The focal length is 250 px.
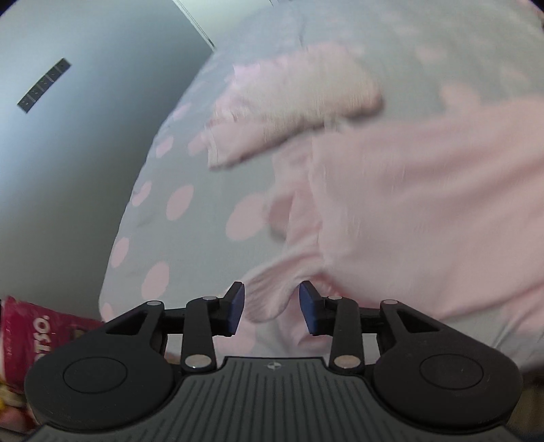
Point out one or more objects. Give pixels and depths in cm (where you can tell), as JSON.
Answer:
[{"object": "pink garment", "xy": [424, 217]}, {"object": "bed", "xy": [190, 177], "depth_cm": 46.0}]

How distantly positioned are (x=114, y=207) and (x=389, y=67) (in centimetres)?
146.5

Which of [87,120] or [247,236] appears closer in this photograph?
[247,236]

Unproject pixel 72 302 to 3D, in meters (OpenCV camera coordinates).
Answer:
(-1.023, 0.383, 0.945)

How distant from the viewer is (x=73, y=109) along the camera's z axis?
0.98 m

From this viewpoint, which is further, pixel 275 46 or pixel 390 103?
pixel 275 46

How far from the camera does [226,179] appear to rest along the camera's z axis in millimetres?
403

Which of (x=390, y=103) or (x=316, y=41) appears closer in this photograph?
(x=390, y=103)

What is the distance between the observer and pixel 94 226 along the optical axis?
3.713 feet

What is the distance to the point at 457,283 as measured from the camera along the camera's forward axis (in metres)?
0.18

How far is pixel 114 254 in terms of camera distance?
0.49m

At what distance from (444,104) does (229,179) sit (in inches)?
14.14

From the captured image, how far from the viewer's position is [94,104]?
111.4 centimetres

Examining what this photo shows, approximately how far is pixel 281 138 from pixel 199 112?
0.37 m

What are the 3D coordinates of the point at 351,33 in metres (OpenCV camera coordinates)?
(0.201, -0.500, 0.492)

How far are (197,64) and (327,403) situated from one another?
8.580 feet

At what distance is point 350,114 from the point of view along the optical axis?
0.31 m

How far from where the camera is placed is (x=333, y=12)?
2.074ft
